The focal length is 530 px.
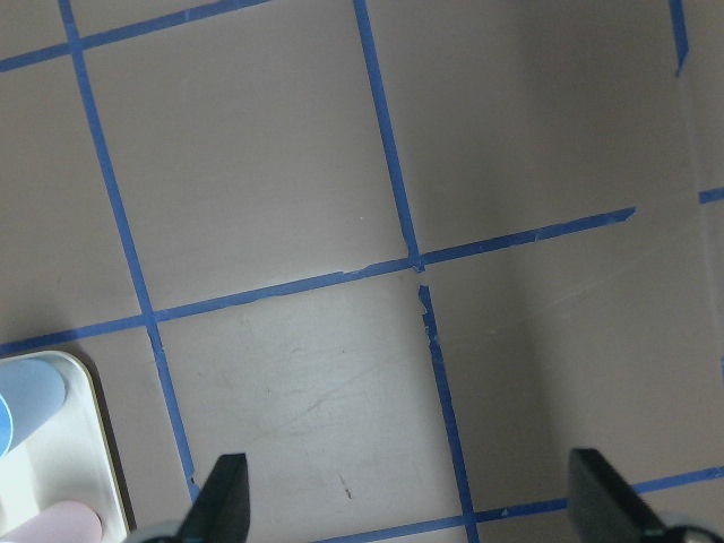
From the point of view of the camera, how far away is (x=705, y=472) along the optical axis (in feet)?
1.52

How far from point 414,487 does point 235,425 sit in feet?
0.56

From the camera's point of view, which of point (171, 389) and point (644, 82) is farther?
point (171, 389)

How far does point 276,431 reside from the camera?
1.555 ft

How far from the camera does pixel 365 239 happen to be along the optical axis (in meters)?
0.45

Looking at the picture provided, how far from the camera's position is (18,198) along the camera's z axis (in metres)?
0.46

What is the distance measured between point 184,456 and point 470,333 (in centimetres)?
28.0

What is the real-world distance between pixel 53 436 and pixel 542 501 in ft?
1.46

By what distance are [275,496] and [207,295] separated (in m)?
0.19

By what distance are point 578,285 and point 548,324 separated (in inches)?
1.63

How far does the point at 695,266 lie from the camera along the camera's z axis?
44.3 cm

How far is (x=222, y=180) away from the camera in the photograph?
0.45 metres

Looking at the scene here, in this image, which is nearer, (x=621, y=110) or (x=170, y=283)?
(x=621, y=110)

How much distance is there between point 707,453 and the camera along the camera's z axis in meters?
0.46

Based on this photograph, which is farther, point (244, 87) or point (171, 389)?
point (171, 389)

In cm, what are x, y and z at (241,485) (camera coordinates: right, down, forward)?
(-3.1, 5.2, 12.7)

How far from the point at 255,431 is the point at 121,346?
0.461ft

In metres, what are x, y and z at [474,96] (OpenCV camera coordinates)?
(0.084, -0.142, 0.431)

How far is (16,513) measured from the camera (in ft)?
1.61

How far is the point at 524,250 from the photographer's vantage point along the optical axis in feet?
1.46

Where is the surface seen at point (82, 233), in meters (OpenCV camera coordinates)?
(-0.251, -0.032, 0.458)
